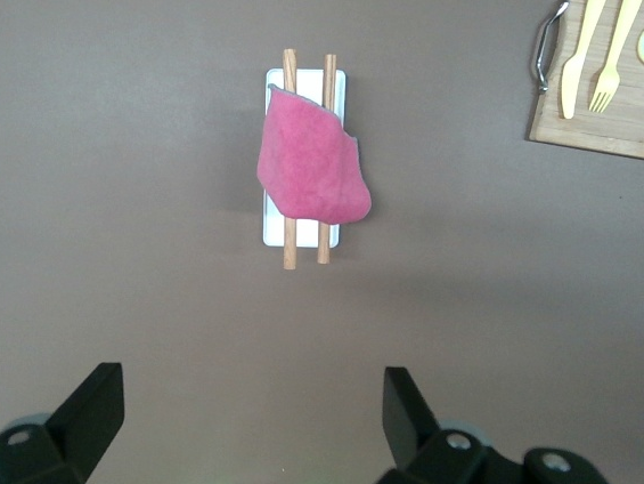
hand lateral shift for the cloth near [312, 168] (mm) = right 43
jaw tips to the cloth near [312, 168] forward along the gripper's pointing direction (mm) = 331
